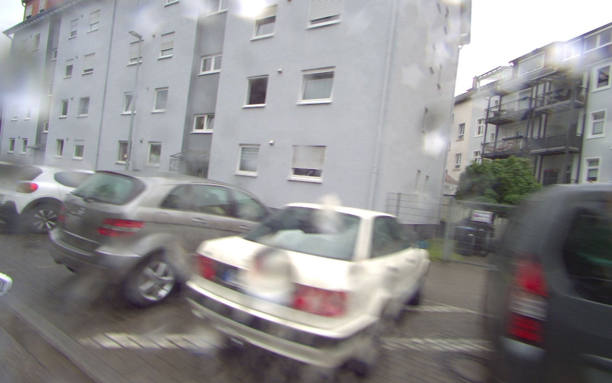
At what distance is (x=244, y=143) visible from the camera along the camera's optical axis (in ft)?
42.9

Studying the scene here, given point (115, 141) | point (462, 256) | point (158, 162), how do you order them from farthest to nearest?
1. point (115, 141)
2. point (158, 162)
3. point (462, 256)

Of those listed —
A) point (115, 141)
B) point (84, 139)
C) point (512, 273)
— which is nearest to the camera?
point (512, 273)

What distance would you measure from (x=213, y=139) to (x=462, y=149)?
100ft

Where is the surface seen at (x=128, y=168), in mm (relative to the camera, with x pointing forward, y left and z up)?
(17108, 9734, 1654)

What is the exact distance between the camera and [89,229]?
146 inches

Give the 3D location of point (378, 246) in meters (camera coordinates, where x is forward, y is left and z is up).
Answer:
(3.08, -0.70, -0.44)

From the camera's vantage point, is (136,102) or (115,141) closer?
(115,141)

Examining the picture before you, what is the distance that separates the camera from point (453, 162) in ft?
120

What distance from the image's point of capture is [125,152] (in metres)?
19.7

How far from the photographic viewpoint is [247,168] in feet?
43.2

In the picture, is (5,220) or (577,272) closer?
(577,272)

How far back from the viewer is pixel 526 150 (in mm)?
26175

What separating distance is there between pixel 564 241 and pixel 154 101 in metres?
18.5

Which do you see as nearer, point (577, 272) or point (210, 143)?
point (577, 272)

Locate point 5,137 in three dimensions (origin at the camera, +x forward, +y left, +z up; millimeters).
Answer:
(28129, 27013, 5347)

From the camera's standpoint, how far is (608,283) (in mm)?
1710

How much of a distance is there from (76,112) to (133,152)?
7765mm

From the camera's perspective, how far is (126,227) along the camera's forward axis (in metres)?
3.37

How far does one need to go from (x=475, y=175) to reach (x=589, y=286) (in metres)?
15.3

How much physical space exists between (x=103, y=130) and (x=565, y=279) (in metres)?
22.8

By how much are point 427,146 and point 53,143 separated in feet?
83.4

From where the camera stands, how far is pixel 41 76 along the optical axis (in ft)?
81.0
